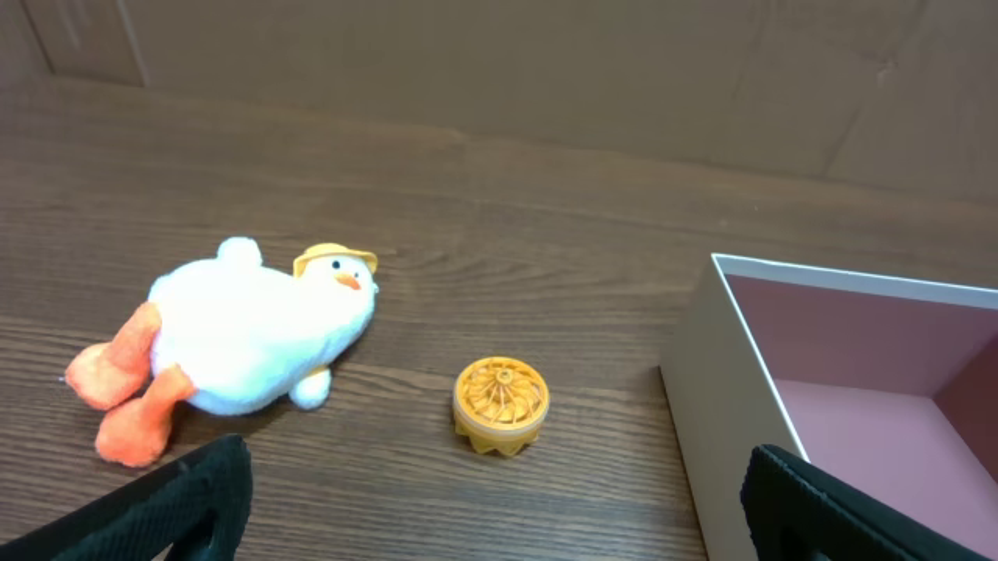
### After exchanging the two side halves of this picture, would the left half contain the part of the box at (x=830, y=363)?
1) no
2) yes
2) yes

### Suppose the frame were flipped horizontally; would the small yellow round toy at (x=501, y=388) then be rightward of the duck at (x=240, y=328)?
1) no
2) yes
1) no

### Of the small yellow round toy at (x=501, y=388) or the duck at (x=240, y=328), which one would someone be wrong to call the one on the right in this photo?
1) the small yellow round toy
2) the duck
2) the duck

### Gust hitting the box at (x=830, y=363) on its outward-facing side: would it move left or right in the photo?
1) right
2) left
2) left

